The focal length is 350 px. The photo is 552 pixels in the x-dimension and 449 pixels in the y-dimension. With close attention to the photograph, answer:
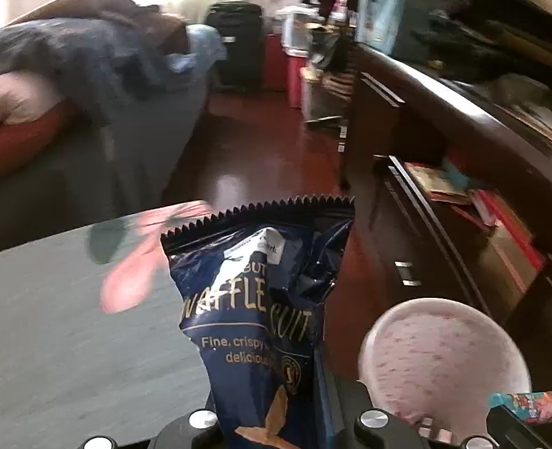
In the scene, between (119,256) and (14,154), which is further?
(14,154)

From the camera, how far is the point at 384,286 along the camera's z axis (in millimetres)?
978

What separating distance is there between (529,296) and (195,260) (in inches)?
18.96

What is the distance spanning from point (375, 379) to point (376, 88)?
3.137 ft

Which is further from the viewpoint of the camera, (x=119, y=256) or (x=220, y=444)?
(x=119, y=256)

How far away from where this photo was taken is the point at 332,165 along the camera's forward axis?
1.720m

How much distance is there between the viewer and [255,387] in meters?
0.066

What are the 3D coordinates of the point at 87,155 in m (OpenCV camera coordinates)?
(-0.321, -0.125, 0.522)

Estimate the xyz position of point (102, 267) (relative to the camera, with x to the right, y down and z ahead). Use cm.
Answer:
(-16.9, 3.8, 30.4)

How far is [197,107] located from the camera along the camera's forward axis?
1.528 m

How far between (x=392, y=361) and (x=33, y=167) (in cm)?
64.1

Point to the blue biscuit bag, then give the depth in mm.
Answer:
[270,345], 74 mm

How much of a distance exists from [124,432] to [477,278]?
0.596 meters

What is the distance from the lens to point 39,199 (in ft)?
1.537

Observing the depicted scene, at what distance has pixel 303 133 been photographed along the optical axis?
2.025 meters

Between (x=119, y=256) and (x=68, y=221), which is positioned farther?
(x=68, y=221)

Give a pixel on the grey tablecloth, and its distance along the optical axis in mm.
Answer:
(9, 339), 223 mm

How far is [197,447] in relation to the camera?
6.3cm

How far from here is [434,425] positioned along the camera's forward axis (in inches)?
18.27
